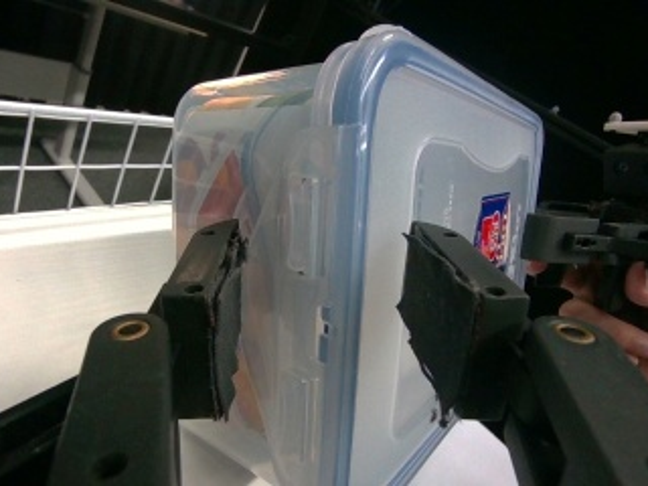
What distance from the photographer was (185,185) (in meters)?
0.151

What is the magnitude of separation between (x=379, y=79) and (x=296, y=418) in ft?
0.281

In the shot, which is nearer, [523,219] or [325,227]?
[325,227]

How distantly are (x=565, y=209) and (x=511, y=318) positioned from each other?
0.272 metres

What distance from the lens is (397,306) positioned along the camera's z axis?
0.113 meters

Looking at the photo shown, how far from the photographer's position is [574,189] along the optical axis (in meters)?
1.127

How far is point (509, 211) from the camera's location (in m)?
0.235

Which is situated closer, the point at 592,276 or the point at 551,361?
the point at 551,361

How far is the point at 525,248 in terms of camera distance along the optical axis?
0.771 feet

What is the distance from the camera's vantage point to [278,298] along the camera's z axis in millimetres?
110

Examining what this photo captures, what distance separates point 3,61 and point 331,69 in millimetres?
1800

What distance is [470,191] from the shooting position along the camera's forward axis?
18.8 cm

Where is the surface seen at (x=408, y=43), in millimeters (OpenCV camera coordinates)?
(19, -45, 102)

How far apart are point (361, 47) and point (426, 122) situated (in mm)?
40

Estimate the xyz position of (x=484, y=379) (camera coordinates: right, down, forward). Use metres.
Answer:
(0.028, 0.024, 0.079)

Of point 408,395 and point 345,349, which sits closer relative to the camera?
point 345,349

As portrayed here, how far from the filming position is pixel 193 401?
79 mm

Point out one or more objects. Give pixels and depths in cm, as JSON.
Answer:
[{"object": "side latch", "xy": [306, 215], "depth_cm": 9.8}, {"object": "blue-rimmed lid", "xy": [450, 165], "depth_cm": 16.4}]
